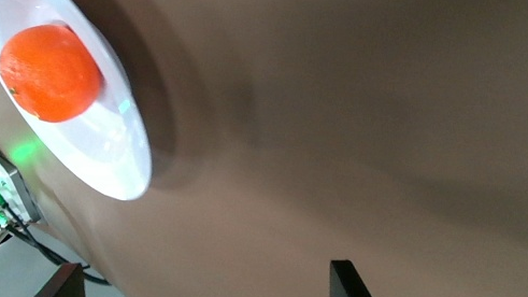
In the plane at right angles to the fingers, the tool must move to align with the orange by 11.3 cm to the left and 7.6 cm up.
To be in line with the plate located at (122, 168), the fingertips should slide 7.9 cm to the left.
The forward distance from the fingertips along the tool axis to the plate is 17.3 cm.
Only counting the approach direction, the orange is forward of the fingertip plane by 12.8 cm.
